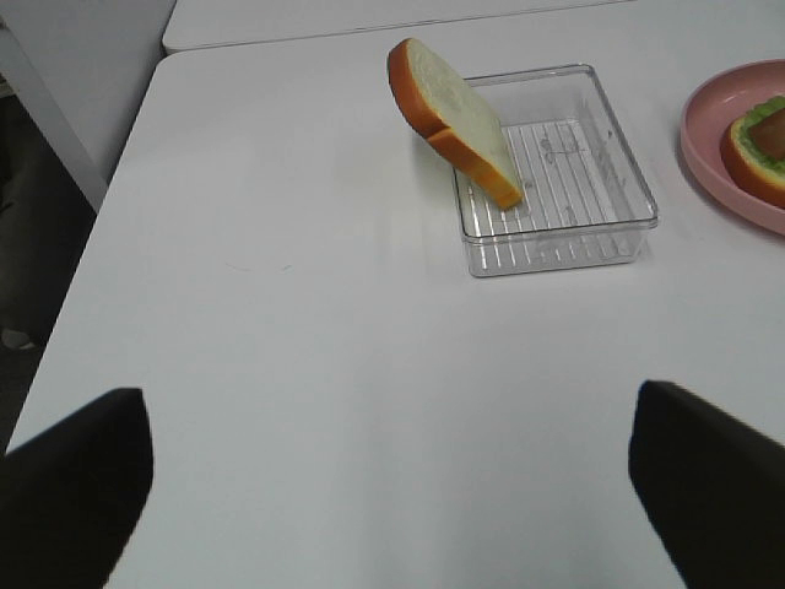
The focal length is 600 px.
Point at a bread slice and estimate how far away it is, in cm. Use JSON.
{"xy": [439, 104], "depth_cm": 43.3}
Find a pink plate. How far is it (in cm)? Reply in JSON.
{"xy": [731, 92], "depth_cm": 53.0}
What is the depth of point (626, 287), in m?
0.430
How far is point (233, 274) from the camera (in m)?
0.474
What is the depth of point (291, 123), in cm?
59.1
